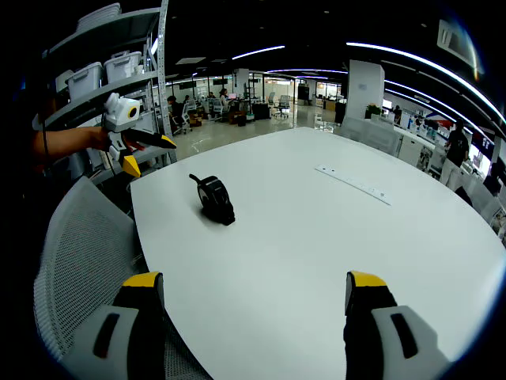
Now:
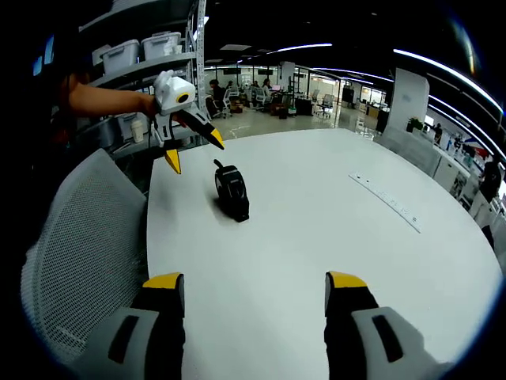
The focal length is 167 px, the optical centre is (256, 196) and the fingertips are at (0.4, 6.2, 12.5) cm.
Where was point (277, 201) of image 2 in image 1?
[257, 202]
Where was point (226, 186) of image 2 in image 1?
[211, 195]
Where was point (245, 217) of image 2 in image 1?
[231, 219]
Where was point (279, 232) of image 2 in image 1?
[264, 228]
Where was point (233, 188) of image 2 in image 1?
[218, 196]
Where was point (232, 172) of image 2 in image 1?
[214, 182]
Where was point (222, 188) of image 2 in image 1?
[207, 197]
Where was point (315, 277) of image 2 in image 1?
[309, 269]
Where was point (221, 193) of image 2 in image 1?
[206, 202]
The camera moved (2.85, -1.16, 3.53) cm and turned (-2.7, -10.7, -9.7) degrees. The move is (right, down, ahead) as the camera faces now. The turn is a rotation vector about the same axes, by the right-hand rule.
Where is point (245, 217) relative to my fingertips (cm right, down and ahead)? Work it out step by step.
Match in image 1: (231, 219)
Lens distortion: small
With the camera's turn undone = (231, 219) rotated by (2.7, 10.7, 9.7) degrees = (259, 209)
Shift in x = 259 - 245 = 14 px
Pixels from centre = 259 - 256 = 3 px
Depth = (focal length × move right - pixels from centre × move ahead) / shift = (167 × 2.85 - 3 × 3.53) / 14 = (475.95 - 10.59) / 14 = 465.36 / 14 = 33.2 cm
Right of the camera = (x - centre x) × depth / focal length = (245 - 256) × 33.2 / 167 = -2.2 cm
Down from the camera = (y - centre y) × depth / focal length = (217 - 196) × 33.2 / 167 = 4.2 cm
Offset = (right, down, depth) - fingertips = (-2.2, 4.2, 33.2) - (0.4, 6.2, 12.5) = (-2.6, -2.0, 20.7) cm
Between the fingers? no
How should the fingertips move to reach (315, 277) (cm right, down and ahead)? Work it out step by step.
Match in image 1: (309, 269)
Lens distortion: too large to triangulate
Depth by eye ≈ 23.1 cm
Right of the camera ≈ 9.4 cm
Down from the camera ≈ 12.9 cm
Offset = (right, down, depth) - fingertips = (9.4, 12.9, 23.1) - (0.4, 6.2, 12.5) = (9.0, 6.7, 10.6) cm
Between the fingers? no
